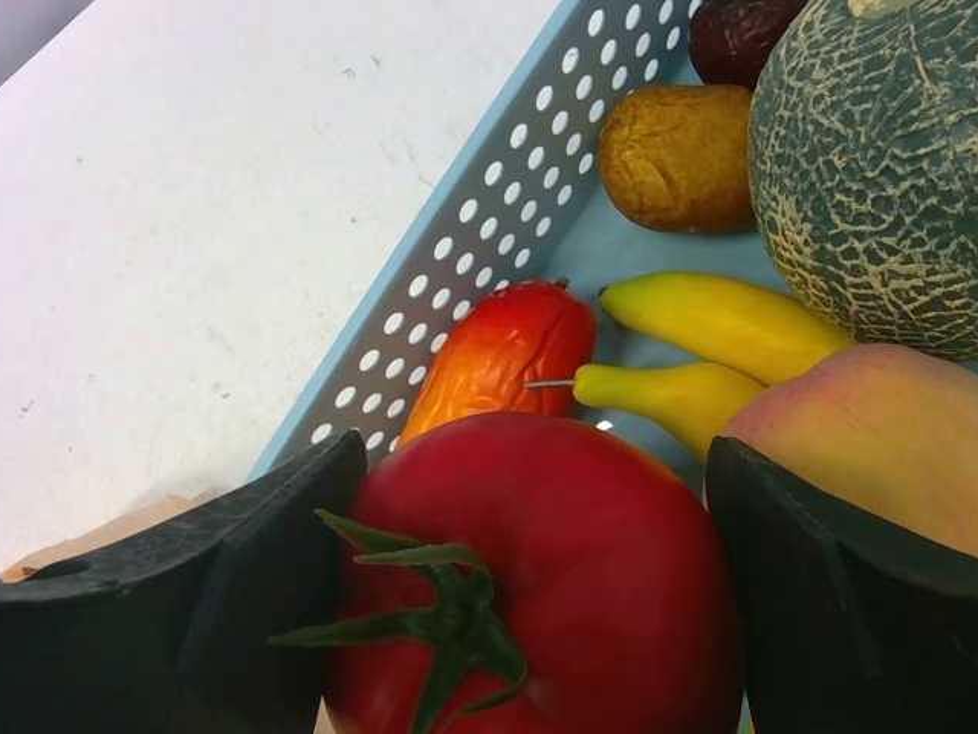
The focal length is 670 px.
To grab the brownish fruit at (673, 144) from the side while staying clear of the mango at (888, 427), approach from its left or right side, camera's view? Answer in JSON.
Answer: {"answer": "left"}
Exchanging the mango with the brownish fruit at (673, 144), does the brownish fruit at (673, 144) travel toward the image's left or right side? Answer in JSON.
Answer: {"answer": "right"}
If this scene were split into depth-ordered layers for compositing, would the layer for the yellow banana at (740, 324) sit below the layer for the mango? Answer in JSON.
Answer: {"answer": "yes"}
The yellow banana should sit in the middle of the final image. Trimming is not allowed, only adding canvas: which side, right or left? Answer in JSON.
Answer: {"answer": "right"}
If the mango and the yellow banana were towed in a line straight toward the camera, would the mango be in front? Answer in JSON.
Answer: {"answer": "yes"}
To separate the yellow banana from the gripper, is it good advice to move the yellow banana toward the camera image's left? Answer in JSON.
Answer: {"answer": "no"}
